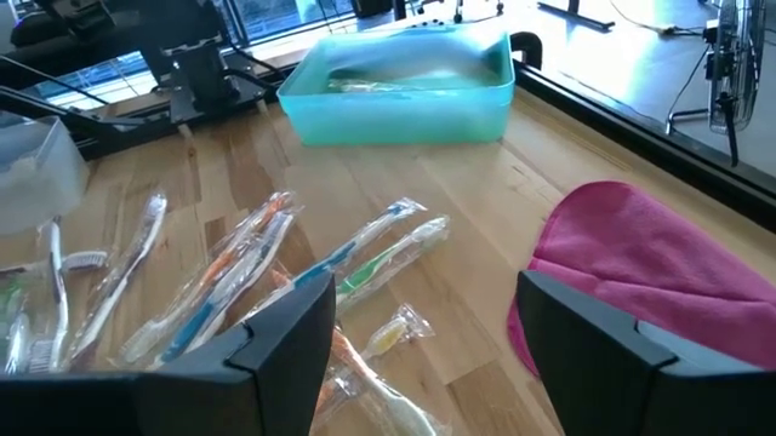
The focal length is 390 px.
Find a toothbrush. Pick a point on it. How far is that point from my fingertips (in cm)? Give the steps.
Where the fingertips would meet: pixel (434, 283), depth ≈ 10.9 cm
Toothbrush: pixel (87, 338), depth ≈ 29.5 cm
Ahead = object depth - fingertip depth = 29.5 - 10.9 = 18.6 cm
Right of the fingertips ≈ -24.5 cm
Down from the fingertips ≈ 7.4 cm
Straight-line distance = sqrt(ahead^2 + right^2 + down^2) = sqrt(18.6^2 + (-24.5)^2 + 7.4^2) = 31.6 cm
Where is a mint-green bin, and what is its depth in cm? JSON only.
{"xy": [397, 76], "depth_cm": 56.3}
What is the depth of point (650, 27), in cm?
253.0
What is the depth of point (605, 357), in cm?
6.9
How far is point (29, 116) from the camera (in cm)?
45.9
